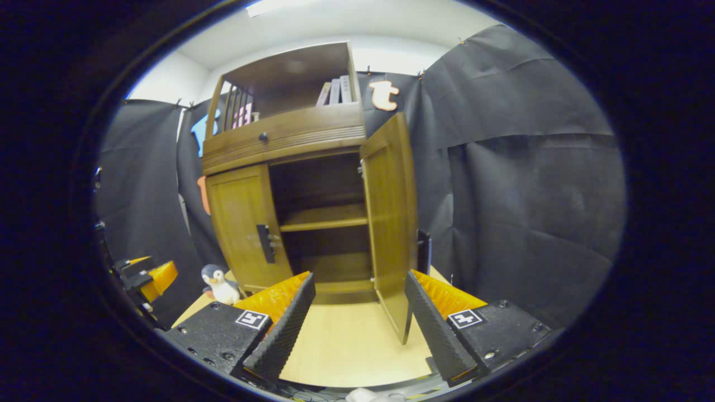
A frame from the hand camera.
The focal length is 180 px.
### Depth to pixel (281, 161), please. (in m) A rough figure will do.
0.47 metres

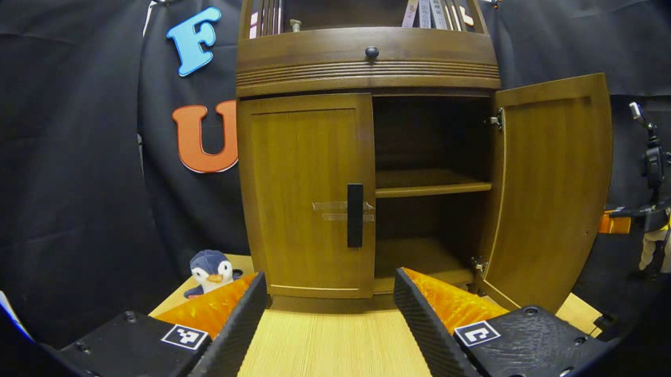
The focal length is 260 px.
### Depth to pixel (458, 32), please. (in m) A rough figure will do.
0.38 metres

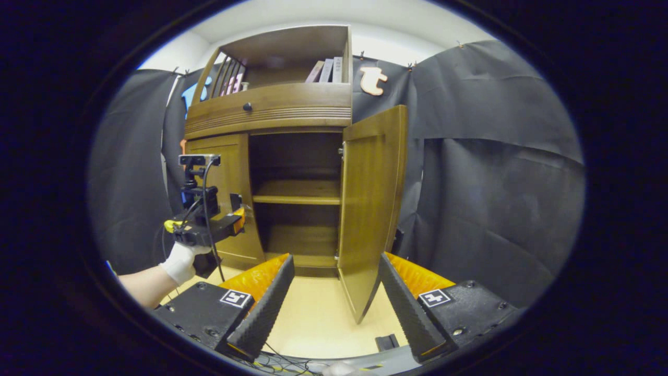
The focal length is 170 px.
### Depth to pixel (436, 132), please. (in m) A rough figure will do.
0.80 metres

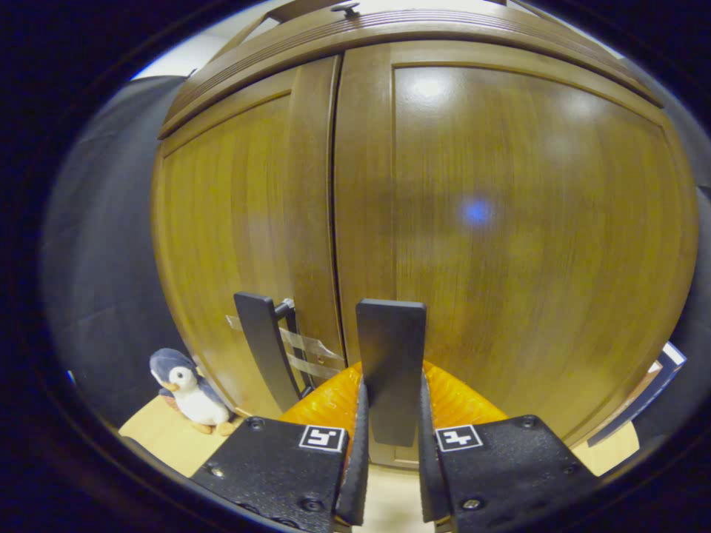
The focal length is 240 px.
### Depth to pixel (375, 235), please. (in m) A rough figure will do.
0.13 metres

